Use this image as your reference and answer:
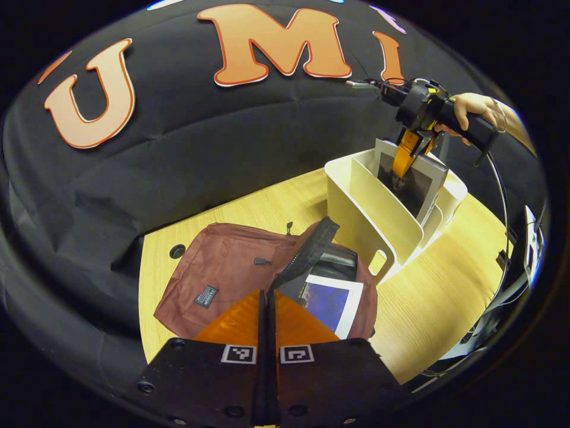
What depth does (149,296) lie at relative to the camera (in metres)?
0.38

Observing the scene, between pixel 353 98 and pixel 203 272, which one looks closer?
pixel 203 272

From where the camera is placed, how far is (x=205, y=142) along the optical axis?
39.9 centimetres

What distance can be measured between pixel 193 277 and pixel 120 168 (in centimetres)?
36.3

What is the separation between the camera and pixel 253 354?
5.7 centimetres

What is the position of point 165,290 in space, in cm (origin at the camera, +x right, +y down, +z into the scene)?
(-22.3, 16.8, 28.2)

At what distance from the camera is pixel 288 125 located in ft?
1.51

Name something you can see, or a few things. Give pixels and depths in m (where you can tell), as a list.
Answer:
- blue-covered book (329,300)
- maroon schoolbag (225,270): 0.342 m

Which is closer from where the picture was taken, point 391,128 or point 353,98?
point 353,98

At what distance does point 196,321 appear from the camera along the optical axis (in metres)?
0.25

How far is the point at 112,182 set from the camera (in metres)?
0.34

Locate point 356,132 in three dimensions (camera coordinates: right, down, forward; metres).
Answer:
(0.259, -0.319, 0.578)

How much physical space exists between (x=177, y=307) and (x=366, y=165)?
20.97 inches

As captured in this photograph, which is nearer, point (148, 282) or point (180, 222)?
point (148, 282)

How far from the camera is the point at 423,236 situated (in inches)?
10.93

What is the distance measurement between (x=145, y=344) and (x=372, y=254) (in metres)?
0.58

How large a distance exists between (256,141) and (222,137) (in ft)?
0.30

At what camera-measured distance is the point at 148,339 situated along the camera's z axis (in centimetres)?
27.4
